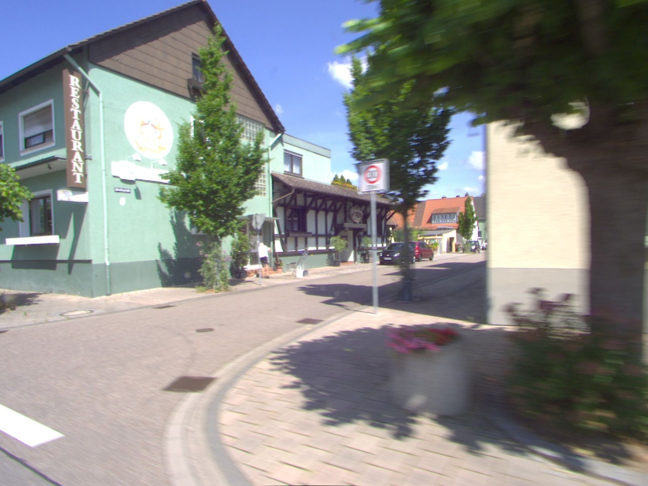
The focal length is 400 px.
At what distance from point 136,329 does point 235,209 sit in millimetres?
6921

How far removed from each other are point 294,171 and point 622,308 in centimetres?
2111

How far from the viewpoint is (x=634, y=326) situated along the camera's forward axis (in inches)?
112

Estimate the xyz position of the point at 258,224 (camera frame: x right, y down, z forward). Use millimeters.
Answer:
(-2564, -674, 15486)

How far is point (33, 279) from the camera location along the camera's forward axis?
14.8 meters

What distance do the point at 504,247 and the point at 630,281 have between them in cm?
360

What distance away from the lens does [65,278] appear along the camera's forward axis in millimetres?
13606

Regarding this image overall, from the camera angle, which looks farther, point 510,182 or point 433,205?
point 433,205

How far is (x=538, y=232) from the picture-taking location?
20.7ft

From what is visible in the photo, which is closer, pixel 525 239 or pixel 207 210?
pixel 525 239

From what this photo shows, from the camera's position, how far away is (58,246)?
1369 centimetres

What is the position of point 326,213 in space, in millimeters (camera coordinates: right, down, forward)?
(126, -1811, 25790)

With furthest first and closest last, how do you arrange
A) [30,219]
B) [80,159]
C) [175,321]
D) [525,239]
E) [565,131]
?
[30,219], [80,159], [175,321], [525,239], [565,131]

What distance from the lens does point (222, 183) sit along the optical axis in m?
13.2

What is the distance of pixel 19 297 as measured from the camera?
1332cm

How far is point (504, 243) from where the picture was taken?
21.5 feet

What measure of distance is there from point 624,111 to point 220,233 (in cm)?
1212

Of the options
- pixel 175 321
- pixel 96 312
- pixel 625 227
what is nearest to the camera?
pixel 625 227

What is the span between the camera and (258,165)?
45.3 ft

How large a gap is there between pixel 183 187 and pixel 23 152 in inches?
301

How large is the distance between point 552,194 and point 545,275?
1200 millimetres

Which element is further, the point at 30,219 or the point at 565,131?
the point at 30,219

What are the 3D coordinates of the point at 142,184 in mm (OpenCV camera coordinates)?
(-6594, -2032, 14231)
